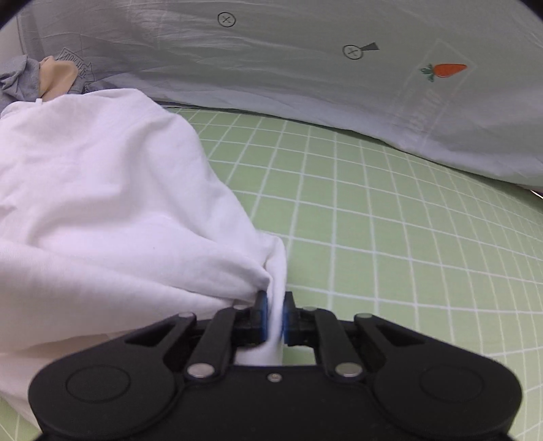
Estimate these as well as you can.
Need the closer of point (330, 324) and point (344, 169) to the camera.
point (330, 324)
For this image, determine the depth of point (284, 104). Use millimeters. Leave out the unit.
369
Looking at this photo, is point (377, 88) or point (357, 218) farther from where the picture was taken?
point (377, 88)
